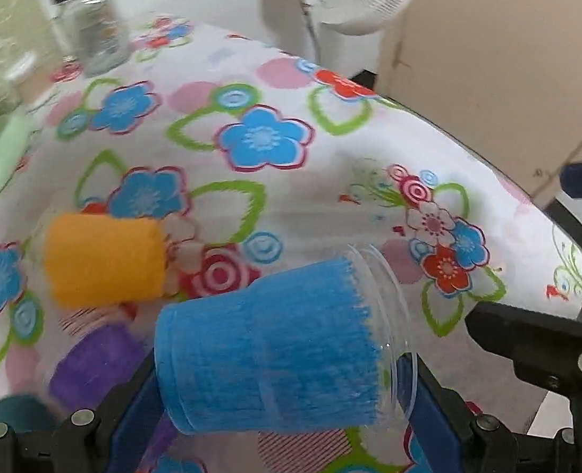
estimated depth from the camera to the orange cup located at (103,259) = 0.17m
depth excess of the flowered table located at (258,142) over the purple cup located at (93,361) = 0.14m
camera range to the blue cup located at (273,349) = 0.09m
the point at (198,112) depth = 0.30m
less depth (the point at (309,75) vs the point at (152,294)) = The point at (152,294)
